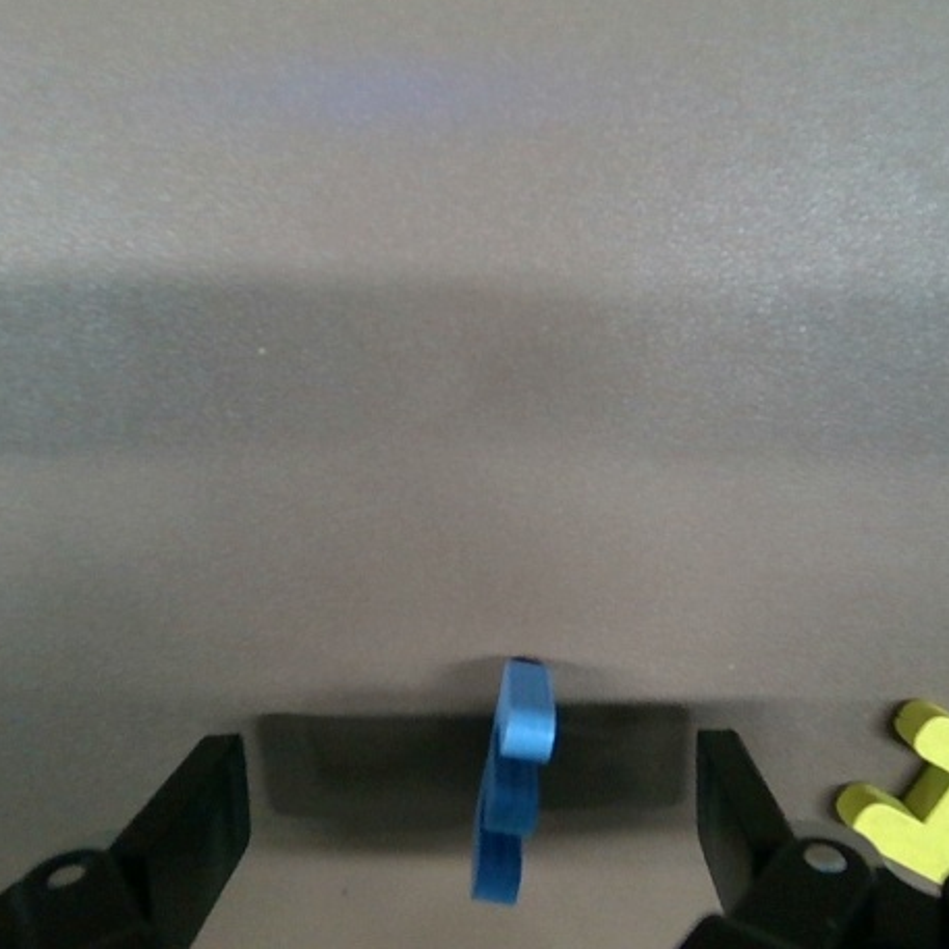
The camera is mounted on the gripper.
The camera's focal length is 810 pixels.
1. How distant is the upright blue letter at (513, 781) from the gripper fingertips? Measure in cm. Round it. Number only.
3
